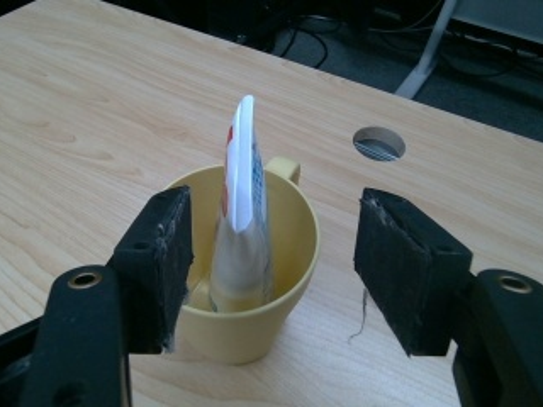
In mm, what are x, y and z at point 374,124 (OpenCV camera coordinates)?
(103, -80, 382)

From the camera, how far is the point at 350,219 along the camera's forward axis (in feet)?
1.01

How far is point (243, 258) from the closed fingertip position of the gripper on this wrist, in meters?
0.03

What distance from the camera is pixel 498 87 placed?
62.48 inches

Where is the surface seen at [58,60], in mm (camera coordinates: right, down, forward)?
(-262, -177, 434)

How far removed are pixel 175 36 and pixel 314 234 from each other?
1.340 feet

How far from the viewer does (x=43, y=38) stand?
0.46m

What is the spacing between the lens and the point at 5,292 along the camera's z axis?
0.821 feet

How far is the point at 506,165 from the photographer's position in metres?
0.36

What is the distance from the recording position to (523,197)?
0.33 meters

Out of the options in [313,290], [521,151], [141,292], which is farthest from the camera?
[521,151]

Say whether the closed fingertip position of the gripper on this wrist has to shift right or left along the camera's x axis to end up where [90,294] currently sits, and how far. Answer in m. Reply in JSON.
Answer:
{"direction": "left", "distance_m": 0.032}

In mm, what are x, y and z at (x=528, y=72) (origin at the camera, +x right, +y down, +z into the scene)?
(1108, -569, 1666)

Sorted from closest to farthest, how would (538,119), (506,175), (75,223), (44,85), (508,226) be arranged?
(75,223), (508,226), (506,175), (44,85), (538,119)

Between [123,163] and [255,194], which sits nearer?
[255,194]

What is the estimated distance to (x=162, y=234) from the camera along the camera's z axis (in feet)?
0.26

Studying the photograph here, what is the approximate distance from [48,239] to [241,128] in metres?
0.23

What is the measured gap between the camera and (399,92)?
1.48 meters

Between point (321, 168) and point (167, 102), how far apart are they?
183mm

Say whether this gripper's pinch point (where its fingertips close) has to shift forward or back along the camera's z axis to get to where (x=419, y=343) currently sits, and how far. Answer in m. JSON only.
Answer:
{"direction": "back", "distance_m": 0.033}

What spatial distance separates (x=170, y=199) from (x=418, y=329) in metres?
0.07

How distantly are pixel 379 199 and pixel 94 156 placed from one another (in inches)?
12.24

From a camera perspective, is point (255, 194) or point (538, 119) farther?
point (538, 119)

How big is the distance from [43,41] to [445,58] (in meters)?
1.70

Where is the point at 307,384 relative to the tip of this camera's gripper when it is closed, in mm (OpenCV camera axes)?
(21, 104, 115)

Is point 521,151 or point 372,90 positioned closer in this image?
point 521,151

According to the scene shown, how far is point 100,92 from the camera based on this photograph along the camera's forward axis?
15.67 inches
